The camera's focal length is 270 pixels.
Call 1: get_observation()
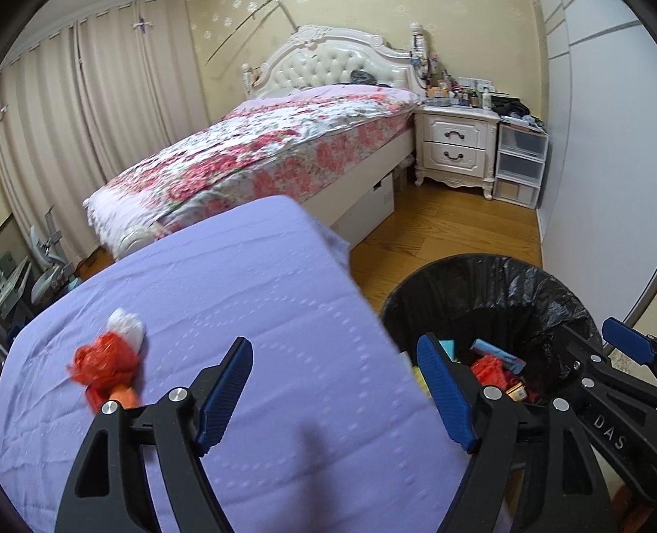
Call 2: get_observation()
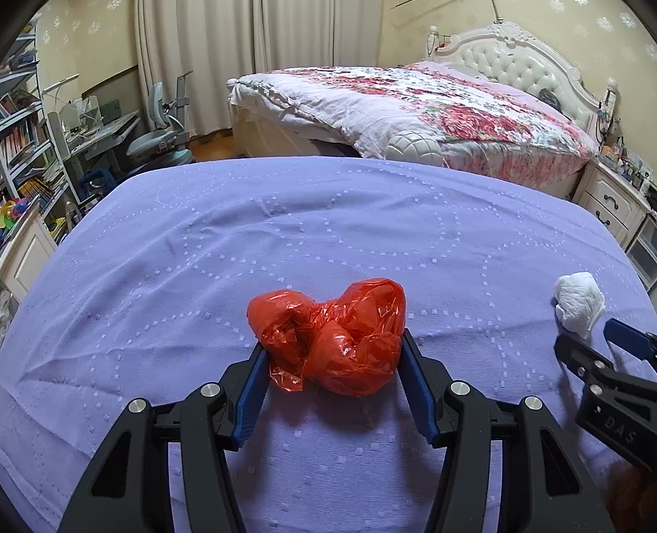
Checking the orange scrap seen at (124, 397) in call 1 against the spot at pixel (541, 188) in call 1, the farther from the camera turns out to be the spot at pixel (541, 188) in call 1.
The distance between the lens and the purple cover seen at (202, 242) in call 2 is 7.6 inches.
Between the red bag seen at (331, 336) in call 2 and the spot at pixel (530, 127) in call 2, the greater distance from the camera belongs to the spot at pixel (530, 127) in call 2.
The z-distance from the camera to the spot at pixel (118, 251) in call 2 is 7.6 inches.
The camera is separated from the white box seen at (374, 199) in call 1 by 50.6 inches.
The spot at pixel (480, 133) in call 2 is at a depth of 18.5 inches.
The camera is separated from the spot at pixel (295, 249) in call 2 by 7.4 inches.
